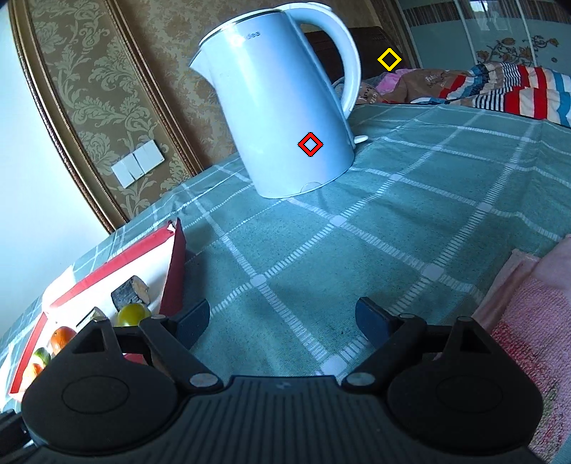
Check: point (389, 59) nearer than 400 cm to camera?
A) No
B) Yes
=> B
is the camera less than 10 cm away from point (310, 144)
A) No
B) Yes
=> A
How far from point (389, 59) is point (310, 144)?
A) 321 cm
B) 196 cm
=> B
